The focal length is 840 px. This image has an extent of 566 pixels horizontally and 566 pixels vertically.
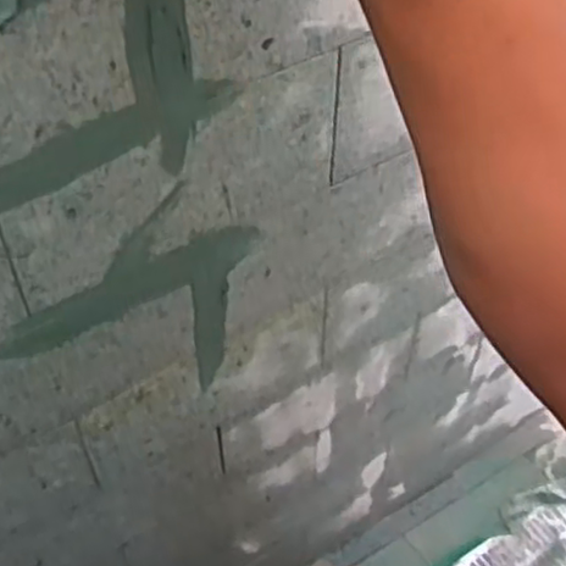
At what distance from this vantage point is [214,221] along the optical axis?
0.488 meters

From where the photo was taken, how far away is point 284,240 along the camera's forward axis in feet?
1.784

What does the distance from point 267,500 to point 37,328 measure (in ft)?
1.327

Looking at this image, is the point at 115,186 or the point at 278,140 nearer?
the point at 115,186

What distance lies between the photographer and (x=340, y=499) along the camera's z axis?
0.891m

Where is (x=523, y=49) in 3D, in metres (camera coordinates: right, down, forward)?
(0.064, -0.062, 0.232)

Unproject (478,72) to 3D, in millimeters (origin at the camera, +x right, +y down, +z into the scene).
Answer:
(54, -57, 237)

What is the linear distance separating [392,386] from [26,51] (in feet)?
1.706

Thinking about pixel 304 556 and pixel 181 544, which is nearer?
pixel 181 544

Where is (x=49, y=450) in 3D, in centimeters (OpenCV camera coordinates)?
(-15.4, 11.1, 54.1)

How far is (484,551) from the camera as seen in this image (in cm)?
98.3

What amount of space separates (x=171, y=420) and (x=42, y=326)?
0.168 metres

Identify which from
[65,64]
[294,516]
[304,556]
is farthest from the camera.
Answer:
[304,556]

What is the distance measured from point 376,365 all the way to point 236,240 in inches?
10.47

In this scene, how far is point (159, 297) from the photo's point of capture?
507mm

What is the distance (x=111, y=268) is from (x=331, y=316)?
0.728 feet

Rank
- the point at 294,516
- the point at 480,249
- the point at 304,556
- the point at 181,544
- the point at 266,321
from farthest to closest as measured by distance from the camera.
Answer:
the point at 304,556
the point at 294,516
the point at 181,544
the point at 266,321
the point at 480,249

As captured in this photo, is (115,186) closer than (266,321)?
Yes

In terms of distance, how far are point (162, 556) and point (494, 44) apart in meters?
0.616

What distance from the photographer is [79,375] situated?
0.509 m

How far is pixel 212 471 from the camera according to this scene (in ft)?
2.270

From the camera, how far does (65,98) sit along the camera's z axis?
376 millimetres

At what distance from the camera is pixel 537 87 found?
238 mm
